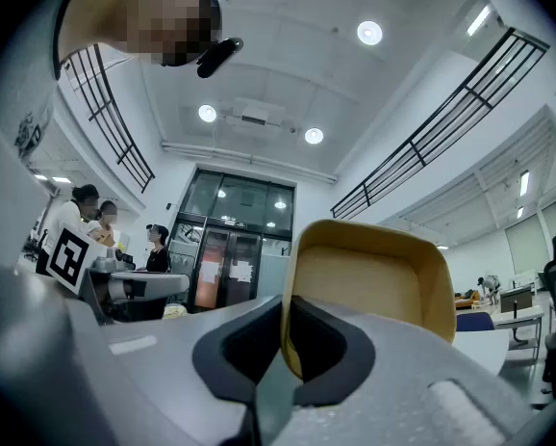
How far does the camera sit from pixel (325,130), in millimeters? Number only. 3913
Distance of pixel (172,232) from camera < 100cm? No
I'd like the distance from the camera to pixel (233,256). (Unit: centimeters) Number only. 381.4
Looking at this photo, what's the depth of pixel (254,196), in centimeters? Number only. 466.4
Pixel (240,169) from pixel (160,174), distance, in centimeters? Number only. 265.6
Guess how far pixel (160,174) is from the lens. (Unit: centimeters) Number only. 388.3
